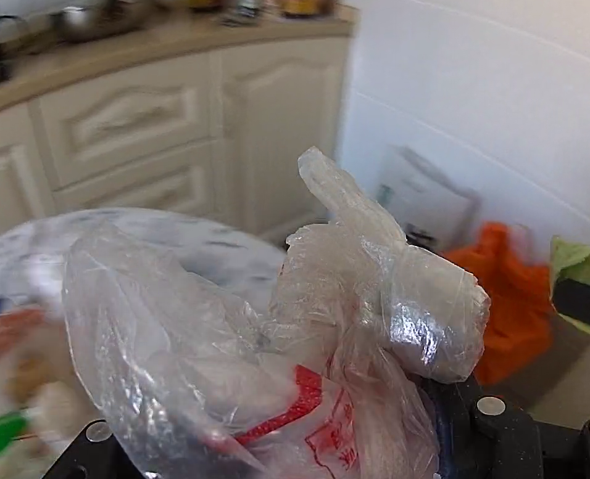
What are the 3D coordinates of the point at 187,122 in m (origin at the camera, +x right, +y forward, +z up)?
(-0.245, 0.817, 0.258)

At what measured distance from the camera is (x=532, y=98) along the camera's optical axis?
608 mm

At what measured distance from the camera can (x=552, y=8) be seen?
492 millimetres

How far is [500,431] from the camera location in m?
0.061

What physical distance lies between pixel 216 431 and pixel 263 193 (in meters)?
1.049

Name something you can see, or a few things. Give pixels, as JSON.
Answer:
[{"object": "red-printed plastic bag", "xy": [247, 358]}]

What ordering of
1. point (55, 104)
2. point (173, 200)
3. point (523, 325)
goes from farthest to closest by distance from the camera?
point (173, 200) → point (523, 325) → point (55, 104)

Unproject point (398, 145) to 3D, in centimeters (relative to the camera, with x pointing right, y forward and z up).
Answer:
(26.6, 96.0, 24.5)

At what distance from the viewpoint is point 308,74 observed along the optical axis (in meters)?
0.926

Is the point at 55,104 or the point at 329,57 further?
the point at 329,57

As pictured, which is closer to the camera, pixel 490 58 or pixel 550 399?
pixel 490 58

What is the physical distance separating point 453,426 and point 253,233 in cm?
110.0

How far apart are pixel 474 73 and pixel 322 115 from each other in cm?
45.7

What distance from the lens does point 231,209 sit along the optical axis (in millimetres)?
1051

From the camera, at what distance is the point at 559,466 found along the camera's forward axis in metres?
0.054

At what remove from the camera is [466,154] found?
0.795m

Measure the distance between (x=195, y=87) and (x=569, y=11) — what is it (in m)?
0.765

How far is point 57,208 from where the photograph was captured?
28.78 inches
